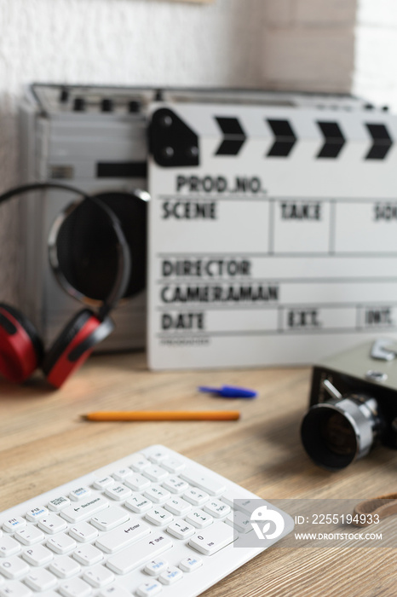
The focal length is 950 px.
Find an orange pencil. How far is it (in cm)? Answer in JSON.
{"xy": [164, 415], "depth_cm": 80.6}
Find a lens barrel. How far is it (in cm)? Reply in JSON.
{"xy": [340, 431], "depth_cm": 76.0}
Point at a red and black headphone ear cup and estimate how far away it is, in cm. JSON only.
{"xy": [74, 345], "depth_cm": 84.0}
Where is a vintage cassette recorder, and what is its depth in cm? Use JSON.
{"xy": [210, 201], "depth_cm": 89.6}
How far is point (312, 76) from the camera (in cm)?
111.7
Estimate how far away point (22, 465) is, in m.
0.732
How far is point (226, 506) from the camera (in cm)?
67.3
